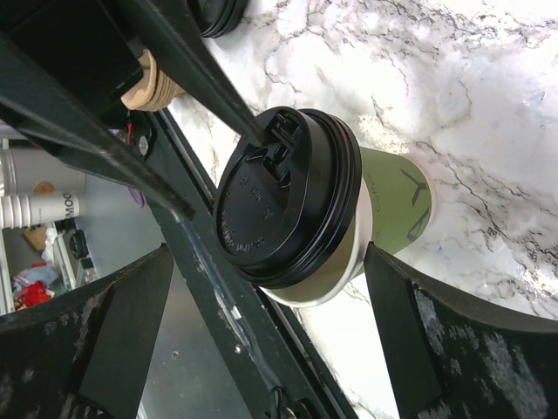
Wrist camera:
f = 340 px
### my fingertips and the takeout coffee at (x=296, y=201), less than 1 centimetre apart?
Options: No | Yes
No

